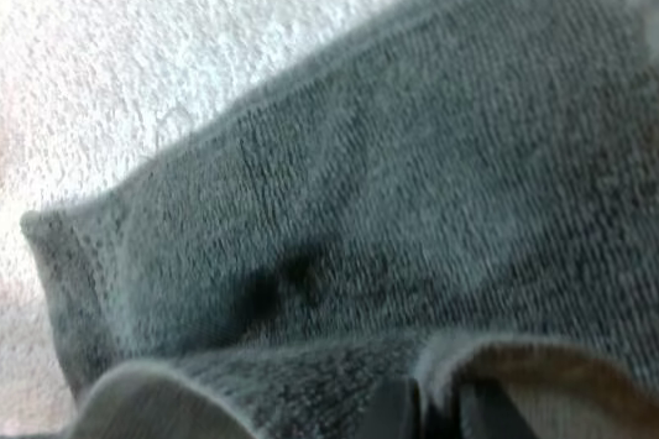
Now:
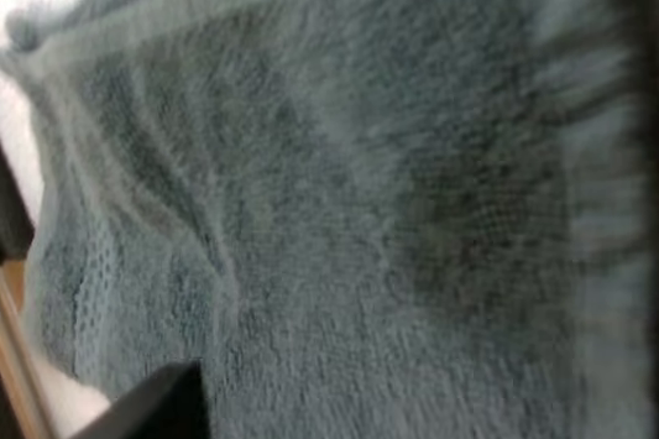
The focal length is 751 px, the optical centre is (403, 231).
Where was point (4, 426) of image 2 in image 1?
out of view
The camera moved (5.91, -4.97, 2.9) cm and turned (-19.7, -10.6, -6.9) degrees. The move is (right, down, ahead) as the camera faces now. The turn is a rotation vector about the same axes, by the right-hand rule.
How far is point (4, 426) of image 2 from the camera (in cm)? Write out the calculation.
Same point in image 1: out of view, so can't triangulate
Depth by eye: about 66.1 cm
